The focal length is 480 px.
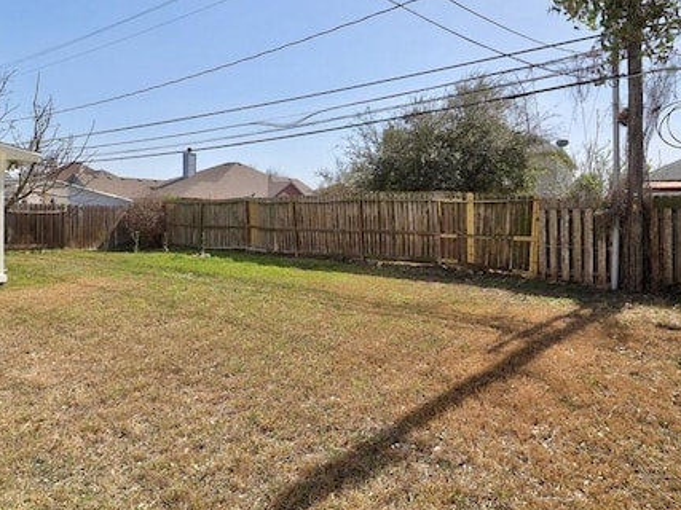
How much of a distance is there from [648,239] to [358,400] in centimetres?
658

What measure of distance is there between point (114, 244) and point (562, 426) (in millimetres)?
16451

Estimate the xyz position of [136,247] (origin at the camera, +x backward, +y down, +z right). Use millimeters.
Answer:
(-15642, -281, -6640)

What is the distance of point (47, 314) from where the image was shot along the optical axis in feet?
21.3

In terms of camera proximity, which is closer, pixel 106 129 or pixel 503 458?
pixel 503 458

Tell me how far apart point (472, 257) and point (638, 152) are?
11.6 ft

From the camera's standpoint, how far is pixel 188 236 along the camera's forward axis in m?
16.0

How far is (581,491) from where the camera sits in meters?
2.60

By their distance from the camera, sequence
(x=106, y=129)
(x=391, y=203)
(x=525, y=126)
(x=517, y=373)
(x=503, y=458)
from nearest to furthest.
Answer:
1. (x=503, y=458)
2. (x=517, y=373)
3. (x=391, y=203)
4. (x=525, y=126)
5. (x=106, y=129)

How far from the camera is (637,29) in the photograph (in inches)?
90.4

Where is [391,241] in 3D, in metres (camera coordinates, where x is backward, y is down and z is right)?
(-11.27, -0.35, 1.20)

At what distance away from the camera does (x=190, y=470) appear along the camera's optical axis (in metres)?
2.83

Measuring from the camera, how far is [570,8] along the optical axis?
2424mm

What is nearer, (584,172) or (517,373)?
(517,373)

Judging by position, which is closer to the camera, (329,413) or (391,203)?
(329,413)

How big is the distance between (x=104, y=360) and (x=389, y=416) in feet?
9.42

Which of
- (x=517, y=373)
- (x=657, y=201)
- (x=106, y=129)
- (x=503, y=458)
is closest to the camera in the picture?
(x=503, y=458)

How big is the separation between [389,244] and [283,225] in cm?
357

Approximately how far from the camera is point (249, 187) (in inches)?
1415

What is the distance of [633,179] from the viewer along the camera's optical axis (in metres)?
7.70

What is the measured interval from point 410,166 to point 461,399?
11676mm

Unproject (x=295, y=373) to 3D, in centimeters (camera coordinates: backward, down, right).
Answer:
(-435, 104, -40)

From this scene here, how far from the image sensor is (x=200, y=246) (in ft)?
51.1
